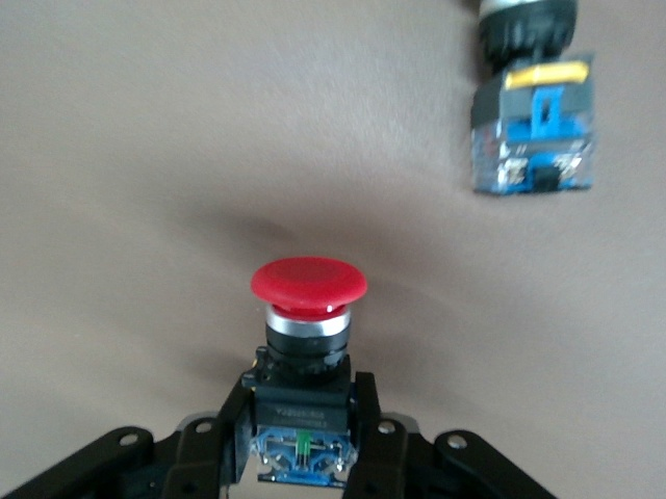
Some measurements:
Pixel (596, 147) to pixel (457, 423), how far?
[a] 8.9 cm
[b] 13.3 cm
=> b
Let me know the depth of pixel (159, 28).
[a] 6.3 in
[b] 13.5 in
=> a
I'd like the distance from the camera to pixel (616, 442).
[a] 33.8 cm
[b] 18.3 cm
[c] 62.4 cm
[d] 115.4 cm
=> b
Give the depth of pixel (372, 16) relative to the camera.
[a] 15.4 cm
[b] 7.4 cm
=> a
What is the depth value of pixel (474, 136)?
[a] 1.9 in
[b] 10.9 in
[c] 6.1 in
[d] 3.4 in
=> c
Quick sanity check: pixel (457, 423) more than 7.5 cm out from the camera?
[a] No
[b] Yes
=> b
